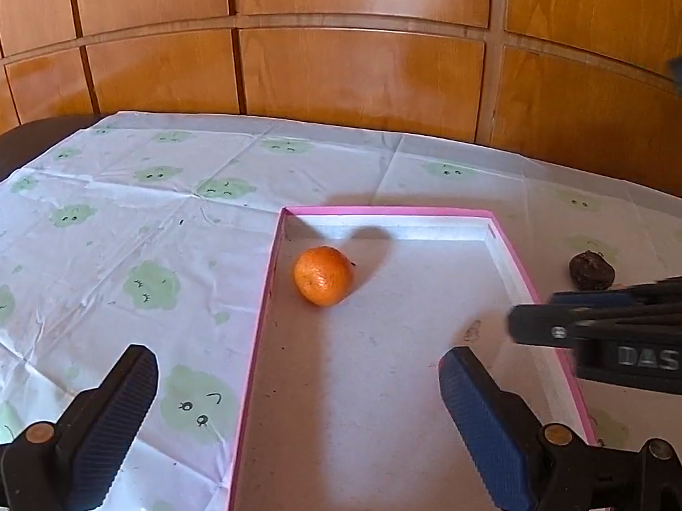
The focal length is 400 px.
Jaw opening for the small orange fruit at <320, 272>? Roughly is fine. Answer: 4 cm
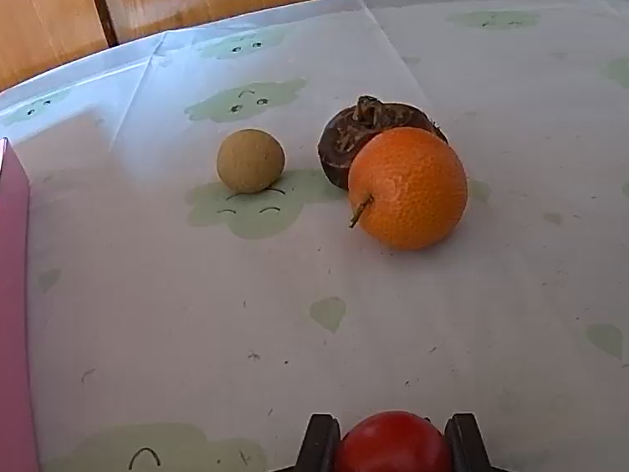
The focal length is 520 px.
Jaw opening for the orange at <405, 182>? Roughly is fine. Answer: 4 cm
